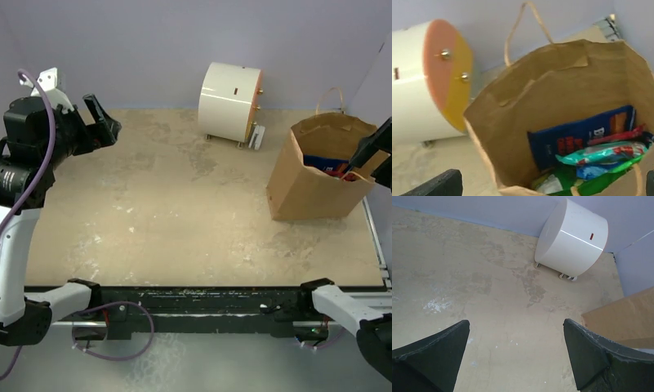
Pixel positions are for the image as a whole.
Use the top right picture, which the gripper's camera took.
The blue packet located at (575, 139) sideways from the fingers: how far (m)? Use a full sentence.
I need to move sideways to line up with the blue packet located at (575, 139), and the move is 0.036 m right.
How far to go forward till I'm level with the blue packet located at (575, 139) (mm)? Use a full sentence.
Counting only the direction the gripper points, the blue packet located at (575, 139) is ahead of the jaw tips by 282 mm.
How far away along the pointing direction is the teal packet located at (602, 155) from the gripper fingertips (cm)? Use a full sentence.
The gripper's remaining advance to be level with the teal packet located at (602, 155) is 22.1 cm.
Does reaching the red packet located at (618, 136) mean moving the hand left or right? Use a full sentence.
With the gripper as reference, the red packet located at (618, 136) sits to the right.
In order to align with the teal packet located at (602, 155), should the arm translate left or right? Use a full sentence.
The lateral correction needed for the teal packet located at (602, 155) is to the right.
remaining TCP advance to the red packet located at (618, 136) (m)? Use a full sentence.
The axial distance from the jaws to the red packet located at (618, 136) is 0.267 m.
